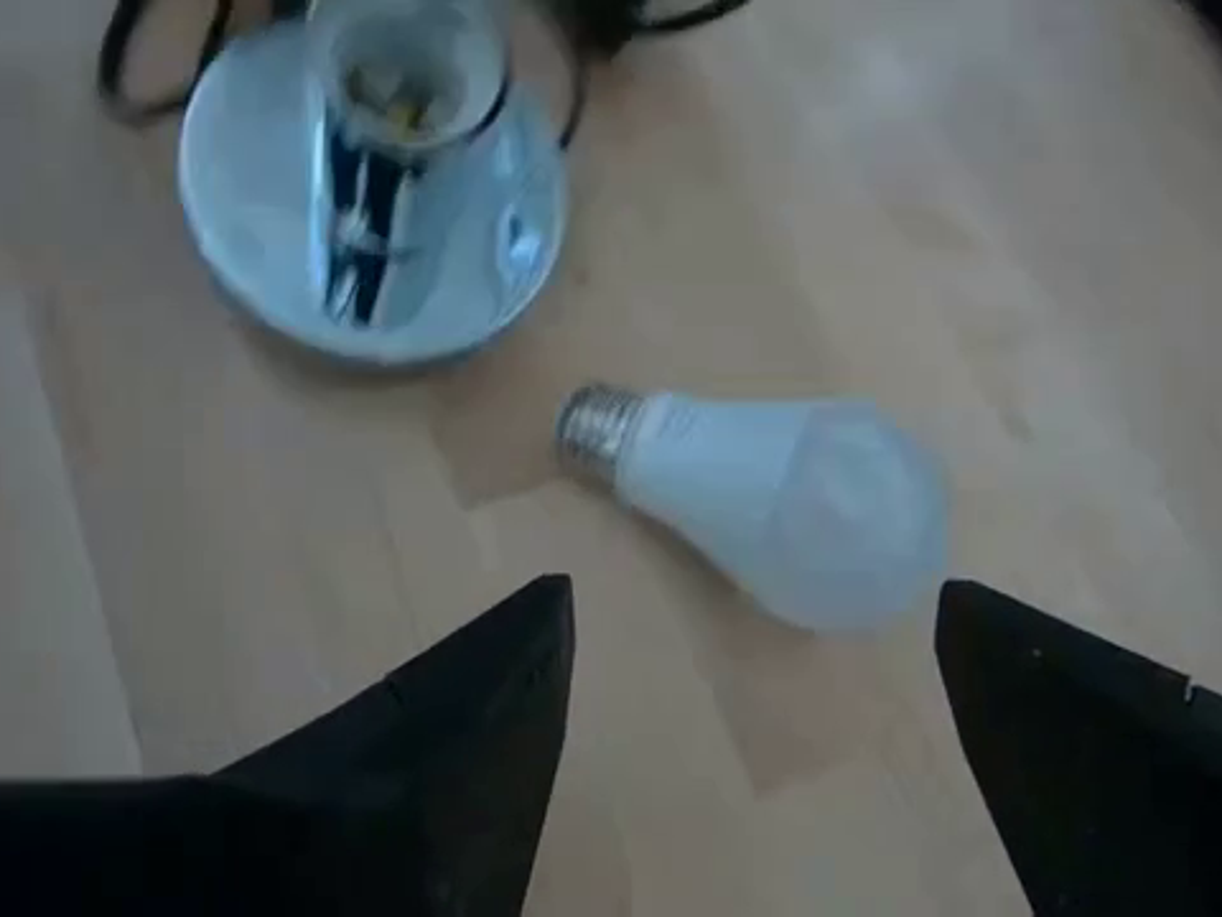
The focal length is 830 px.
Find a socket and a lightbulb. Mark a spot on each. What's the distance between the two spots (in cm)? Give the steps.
Socket: at (380, 179), depth ≈ 21.0 cm
Lightbulb: at (762, 505), depth ≈ 19.7 cm
Gap in the image plane ≈ 12.6 cm
Depth gap = 21.0 - 19.7 = 1.3 cm
Straight-line distance = sqrt(gap in the image plane^2 + depth gap^2) = sqrt(12.6^2 + 1.3^2) = 12.7 cm
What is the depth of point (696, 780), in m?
0.208
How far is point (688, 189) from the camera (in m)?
0.271
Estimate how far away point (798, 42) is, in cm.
30.5
